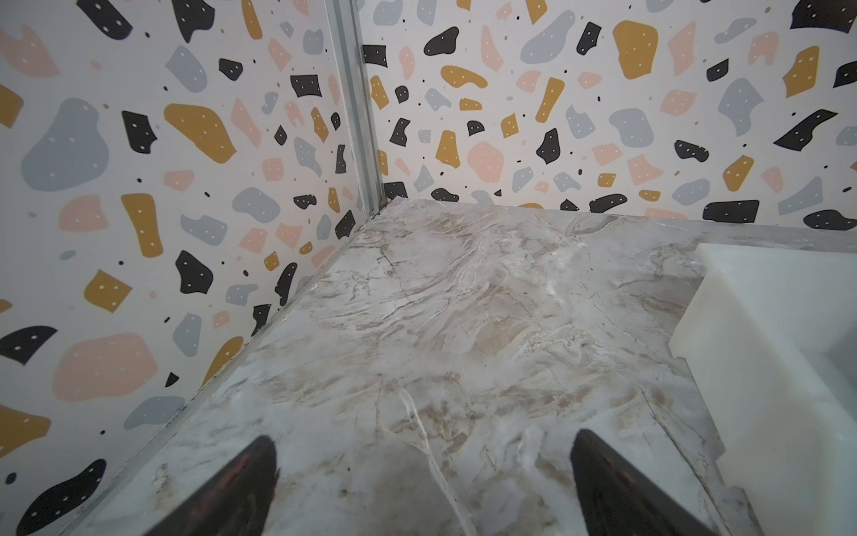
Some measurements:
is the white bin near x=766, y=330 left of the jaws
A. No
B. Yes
A. No
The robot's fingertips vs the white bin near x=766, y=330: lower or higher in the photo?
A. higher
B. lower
B. lower
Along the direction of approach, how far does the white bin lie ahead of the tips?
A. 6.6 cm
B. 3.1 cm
A. 6.6 cm
